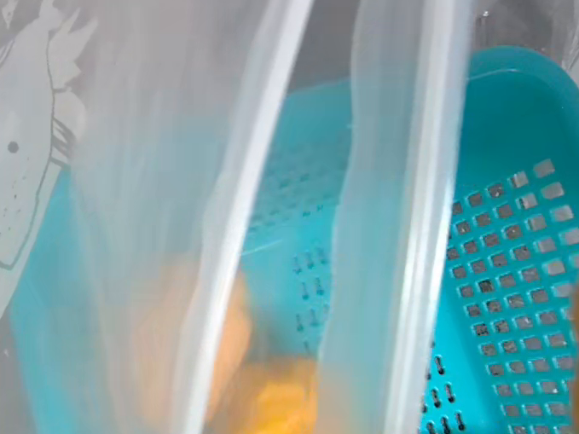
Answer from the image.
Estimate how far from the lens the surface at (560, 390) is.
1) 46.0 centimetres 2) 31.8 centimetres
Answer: 2)
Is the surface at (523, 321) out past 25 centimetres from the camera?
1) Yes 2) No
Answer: 1)
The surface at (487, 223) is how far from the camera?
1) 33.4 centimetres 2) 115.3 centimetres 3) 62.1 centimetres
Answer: 1)
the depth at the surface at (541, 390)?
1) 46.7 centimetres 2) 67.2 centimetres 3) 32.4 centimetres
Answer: 3)
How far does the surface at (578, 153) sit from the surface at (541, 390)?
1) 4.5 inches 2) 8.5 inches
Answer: 1)
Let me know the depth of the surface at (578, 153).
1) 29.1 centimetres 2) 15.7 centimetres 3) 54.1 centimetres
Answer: 1)
